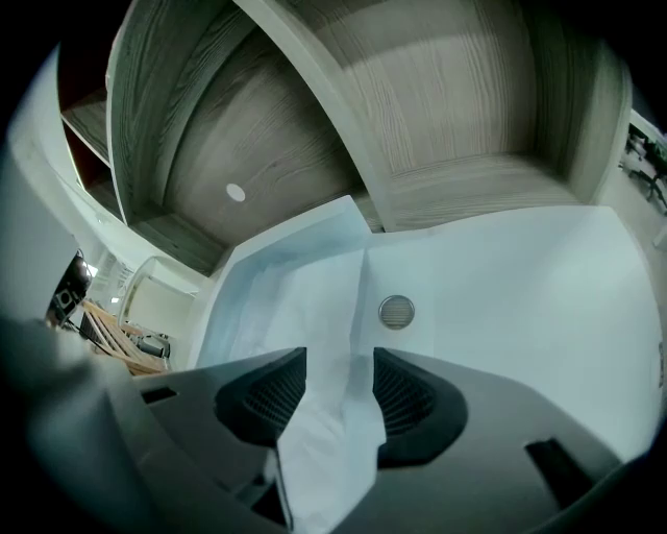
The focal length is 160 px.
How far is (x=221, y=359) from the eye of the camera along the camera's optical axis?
0.17 metres

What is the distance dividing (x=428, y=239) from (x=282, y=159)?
0.842ft

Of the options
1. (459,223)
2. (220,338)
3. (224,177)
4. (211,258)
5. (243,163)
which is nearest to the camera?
(459,223)

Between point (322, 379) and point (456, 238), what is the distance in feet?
0.58

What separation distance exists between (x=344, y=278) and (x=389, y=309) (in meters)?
0.06

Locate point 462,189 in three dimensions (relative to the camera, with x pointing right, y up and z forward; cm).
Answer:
(15.0, 9.6, 14.6)

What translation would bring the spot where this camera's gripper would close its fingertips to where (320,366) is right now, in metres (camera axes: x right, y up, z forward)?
(-0.007, -0.035, 0.023)

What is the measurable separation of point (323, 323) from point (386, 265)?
0.08 m

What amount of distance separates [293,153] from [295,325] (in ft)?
0.85

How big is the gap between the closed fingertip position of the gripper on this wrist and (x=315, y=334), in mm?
45

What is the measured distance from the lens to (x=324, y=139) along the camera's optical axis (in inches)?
7.57

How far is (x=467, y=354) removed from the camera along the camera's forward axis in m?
0.08

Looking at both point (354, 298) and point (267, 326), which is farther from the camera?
point (267, 326)

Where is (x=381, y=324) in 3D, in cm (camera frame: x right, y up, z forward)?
(3.8, -4.6, 12.3)

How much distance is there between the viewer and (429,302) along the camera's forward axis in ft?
0.37

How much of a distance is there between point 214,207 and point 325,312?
432 millimetres

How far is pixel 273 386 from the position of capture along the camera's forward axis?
2.65 inches

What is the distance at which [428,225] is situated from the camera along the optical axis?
0.478 ft

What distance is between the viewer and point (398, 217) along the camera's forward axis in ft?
0.56

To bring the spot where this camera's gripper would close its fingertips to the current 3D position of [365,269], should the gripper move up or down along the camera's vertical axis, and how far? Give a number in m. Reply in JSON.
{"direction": "up", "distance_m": 0.053}

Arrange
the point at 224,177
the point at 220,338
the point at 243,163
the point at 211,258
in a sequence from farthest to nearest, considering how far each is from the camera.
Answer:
the point at 211,258 > the point at 224,177 > the point at 243,163 > the point at 220,338

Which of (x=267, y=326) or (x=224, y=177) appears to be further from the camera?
(x=224, y=177)

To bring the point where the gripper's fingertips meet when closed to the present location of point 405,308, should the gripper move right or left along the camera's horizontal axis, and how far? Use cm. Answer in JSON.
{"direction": "right", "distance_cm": 6.4}

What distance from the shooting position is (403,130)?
0.528 feet

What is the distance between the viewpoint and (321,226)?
14.9 centimetres

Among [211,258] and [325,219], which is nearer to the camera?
[325,219]

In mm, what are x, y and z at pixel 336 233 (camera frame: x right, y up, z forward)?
(0, 37, 159)
